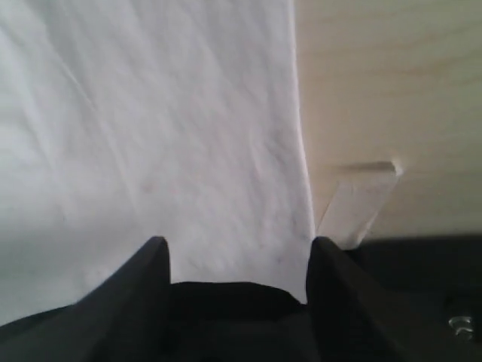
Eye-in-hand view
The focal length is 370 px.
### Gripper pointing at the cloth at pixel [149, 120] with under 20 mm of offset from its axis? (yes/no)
no

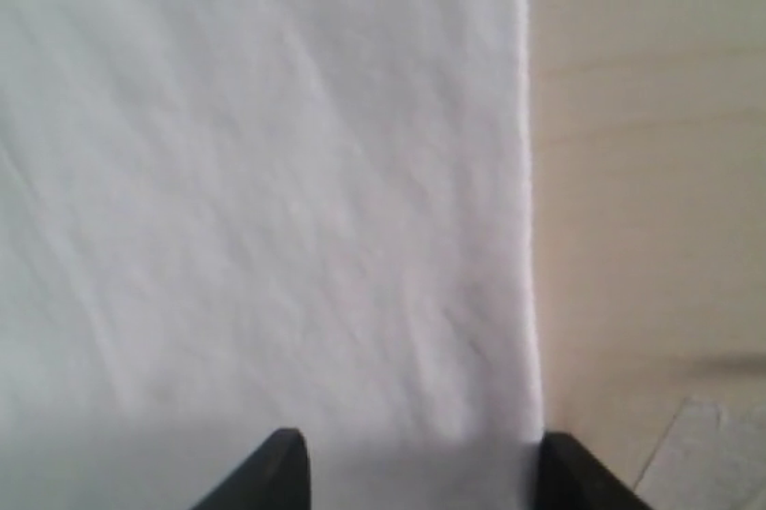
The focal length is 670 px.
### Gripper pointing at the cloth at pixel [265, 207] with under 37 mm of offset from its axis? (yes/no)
no

